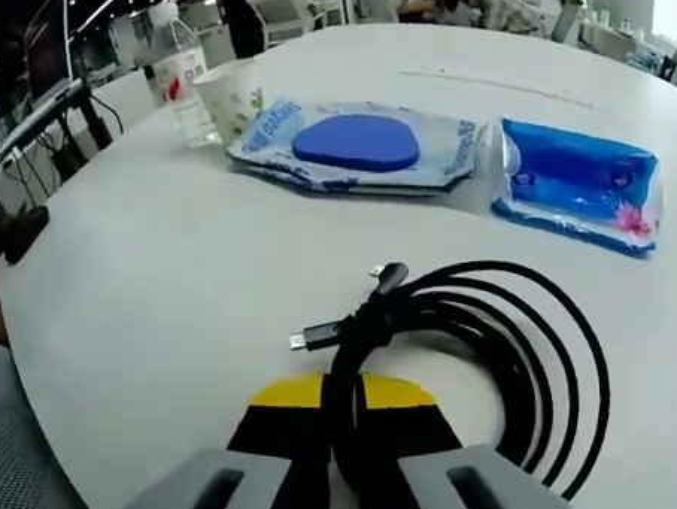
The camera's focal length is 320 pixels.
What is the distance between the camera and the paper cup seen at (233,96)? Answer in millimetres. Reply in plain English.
Along the camera's viewing axis, the paper cup seen at (233,96) is 263 mm out.
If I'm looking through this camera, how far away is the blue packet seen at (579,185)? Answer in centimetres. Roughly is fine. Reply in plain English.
The blue packet seen at (579,185) lies at roughly 18 cm from the camera.
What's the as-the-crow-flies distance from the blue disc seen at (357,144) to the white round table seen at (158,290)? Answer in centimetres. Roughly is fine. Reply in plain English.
The straight-line distance between the blue disc seen at (357,144) and the white round table seen at (158,290) is 19 cm.
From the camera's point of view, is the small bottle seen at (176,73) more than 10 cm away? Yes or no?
yes
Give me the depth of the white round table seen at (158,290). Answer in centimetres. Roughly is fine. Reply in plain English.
The white round table seen at (158,290) is at a depth of 19 cm.
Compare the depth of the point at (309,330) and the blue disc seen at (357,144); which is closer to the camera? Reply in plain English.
Looking at the point at (309,330) and the blue disc seen at (357,144), the camera sits closer to the point at (309,330).
